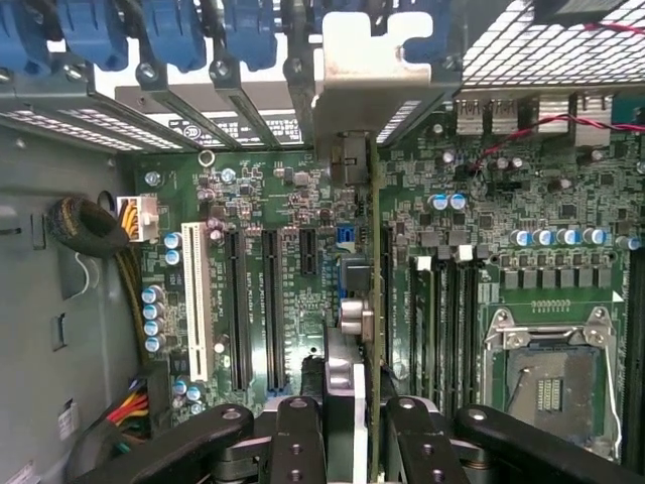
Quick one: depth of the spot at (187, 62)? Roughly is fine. 10 centimetres from the camera.
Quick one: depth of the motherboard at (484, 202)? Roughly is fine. 22 centimetres from the camera.
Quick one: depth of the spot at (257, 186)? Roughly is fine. 22 centimetres from the camera.
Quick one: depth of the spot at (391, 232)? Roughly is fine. 21 centimetres from the camera.
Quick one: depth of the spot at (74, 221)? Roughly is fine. 16 centimetres from the camera.
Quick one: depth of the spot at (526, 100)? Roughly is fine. 19 centimetres from the camera.
